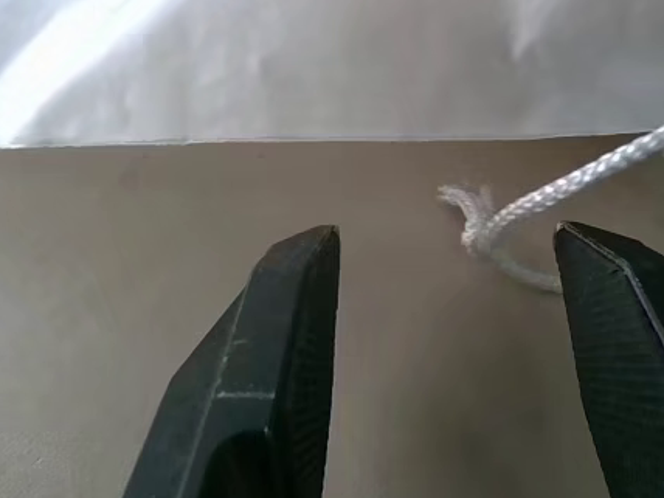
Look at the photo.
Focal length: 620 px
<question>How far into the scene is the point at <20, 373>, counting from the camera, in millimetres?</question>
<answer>126 millimetres</answer>
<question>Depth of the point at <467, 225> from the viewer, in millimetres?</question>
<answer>135 millimetres</answer>
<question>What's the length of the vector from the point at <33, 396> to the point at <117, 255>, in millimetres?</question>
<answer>34 millimetres</answer>
